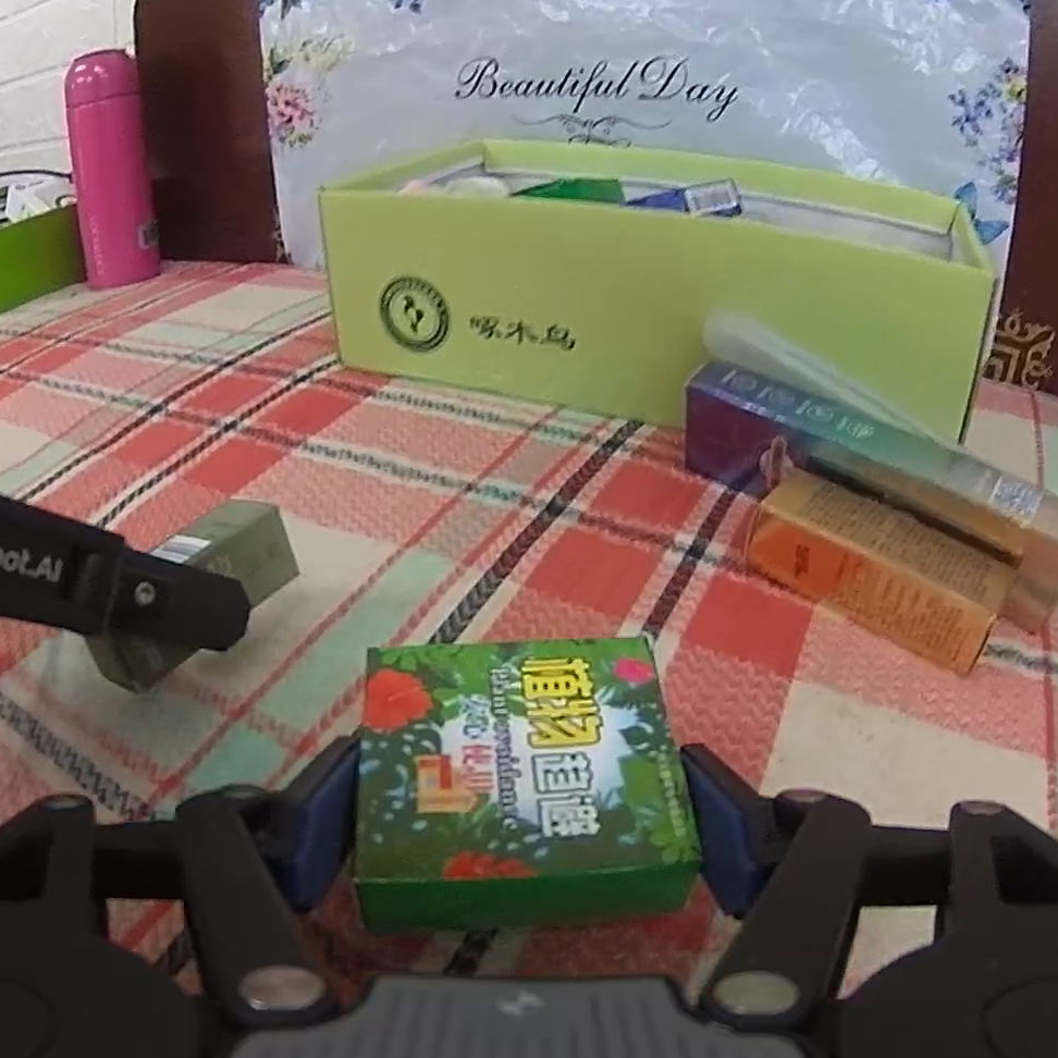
### In which direction, left or right, would the pink flask travel across the frame if it were brought toward the middle?
right

### If this photo were cut into a left photo and a right photo, which one, left or right, would the pink flask mostly fit into?
left

